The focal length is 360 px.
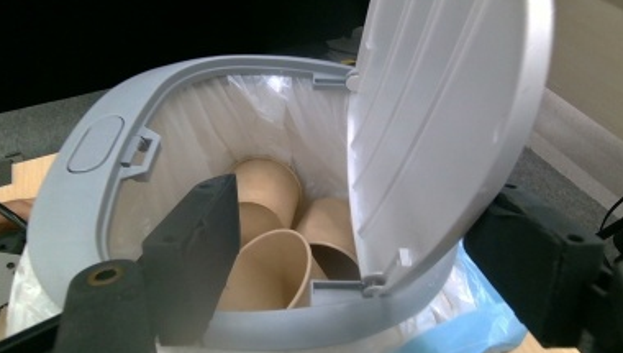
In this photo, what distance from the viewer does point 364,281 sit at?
5.83 inches

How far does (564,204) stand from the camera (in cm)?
125.0

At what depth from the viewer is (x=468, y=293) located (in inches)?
5.98

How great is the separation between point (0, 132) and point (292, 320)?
5.908 ft

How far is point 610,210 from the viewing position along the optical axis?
113.7cm

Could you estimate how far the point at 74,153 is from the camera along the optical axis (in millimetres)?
187

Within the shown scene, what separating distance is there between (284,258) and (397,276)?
4.78 inches

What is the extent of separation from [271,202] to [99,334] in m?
0.208

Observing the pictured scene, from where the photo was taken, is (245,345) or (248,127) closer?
(245,345)

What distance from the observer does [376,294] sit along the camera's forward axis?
144 mm

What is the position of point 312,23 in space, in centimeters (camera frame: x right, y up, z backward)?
(0.5, 65.2, -151.7)

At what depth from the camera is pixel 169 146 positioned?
259 mm

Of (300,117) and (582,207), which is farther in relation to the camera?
(582,207)

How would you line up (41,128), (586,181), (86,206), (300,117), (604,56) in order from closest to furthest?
(86,206), (300,117), (604,56), (586,181), (41,128)

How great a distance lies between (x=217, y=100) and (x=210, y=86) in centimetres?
1.3

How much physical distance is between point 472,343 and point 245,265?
0.518 feet

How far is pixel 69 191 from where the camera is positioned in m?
0.170

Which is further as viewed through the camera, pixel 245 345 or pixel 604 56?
pixel 604 56

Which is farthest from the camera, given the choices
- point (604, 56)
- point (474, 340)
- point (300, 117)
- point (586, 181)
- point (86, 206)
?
point (586, 181)

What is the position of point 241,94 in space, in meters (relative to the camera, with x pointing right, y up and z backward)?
(-0.051, 0.060, -0.262)

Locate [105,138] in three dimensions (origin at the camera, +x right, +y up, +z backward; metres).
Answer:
(-0.109, 0.020, -0.191)

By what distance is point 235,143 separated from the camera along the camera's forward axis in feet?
0.984

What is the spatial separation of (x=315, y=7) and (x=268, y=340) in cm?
153.0
